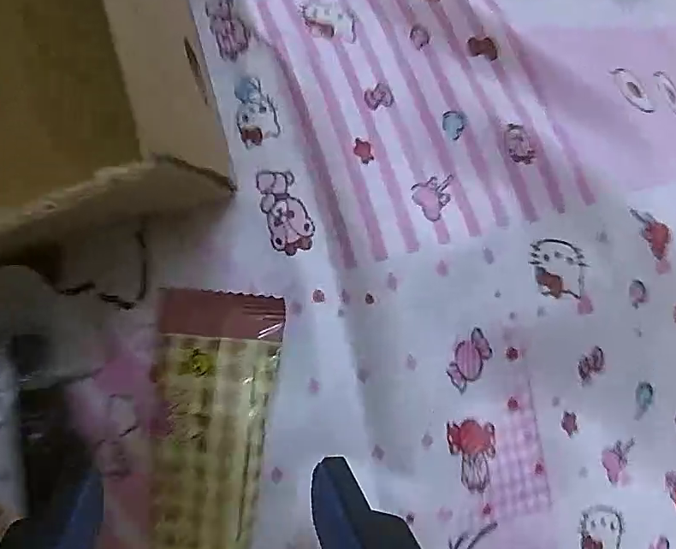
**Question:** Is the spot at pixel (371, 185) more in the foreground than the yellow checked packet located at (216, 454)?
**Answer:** no

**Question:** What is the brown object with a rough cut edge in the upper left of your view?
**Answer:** It is a cardboard box.

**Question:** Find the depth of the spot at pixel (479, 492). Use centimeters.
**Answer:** 14.3

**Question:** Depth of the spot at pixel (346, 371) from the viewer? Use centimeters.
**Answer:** 15.1

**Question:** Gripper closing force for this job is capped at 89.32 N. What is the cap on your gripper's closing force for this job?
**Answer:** 89.32 N

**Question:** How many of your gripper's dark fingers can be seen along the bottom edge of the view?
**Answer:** Two of my gripper's fingers can be seen.

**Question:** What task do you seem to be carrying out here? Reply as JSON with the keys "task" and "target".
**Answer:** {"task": "reaching to pick up an item", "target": "wrapped packet"}

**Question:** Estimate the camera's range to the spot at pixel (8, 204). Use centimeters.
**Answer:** 15.2

